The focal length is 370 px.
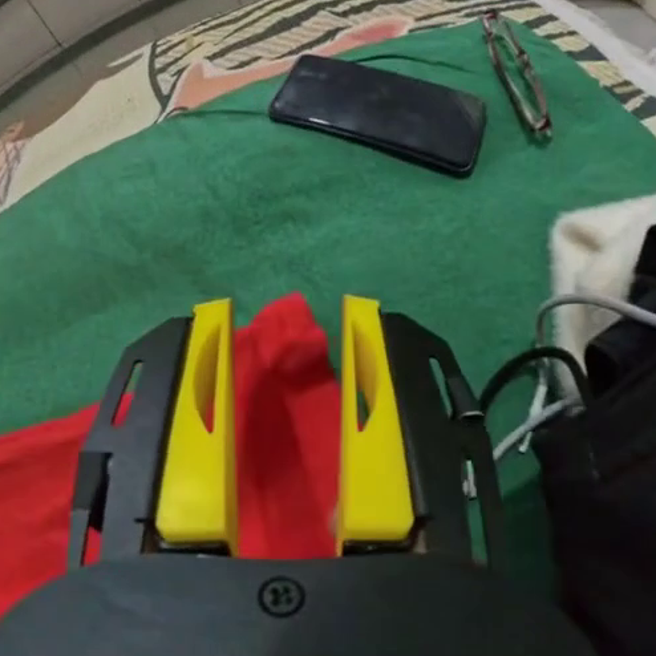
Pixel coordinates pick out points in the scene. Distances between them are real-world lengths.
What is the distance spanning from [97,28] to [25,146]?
0.58 metres

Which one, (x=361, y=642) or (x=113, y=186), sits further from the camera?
(x=113, y=186)

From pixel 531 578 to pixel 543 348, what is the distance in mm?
160

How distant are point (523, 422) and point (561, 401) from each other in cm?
2.9

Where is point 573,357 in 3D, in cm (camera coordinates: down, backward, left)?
(1.9, -20.0, -14.8)

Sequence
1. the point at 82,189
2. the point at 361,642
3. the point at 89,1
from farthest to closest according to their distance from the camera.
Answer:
the point at 89,1 > the point at 82,189 > the point at 361,642

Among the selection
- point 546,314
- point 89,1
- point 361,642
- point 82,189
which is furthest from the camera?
point 89,1

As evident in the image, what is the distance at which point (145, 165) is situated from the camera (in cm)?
33.0

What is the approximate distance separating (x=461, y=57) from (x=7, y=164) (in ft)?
2.15

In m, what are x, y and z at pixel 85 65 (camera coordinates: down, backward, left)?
(-0.696, -0.705, 0.631)

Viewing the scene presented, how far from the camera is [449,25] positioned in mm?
345

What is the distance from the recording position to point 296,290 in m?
0.28

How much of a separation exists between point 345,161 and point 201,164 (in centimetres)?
13.8

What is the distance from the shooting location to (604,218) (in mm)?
222

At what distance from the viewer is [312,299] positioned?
27.7 centimetres

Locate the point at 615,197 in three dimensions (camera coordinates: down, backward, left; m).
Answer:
(-0.112, -0.268, -0.260)

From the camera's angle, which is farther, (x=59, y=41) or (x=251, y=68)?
(x=59, y=41)

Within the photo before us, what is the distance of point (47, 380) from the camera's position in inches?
11.24

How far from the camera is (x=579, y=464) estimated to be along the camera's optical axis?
0.12 m

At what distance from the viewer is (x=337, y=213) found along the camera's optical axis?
0.30m

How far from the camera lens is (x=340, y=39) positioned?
14.94 inches

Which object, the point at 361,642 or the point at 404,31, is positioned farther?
the point at 404,31

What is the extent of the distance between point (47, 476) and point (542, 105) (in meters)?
0.55
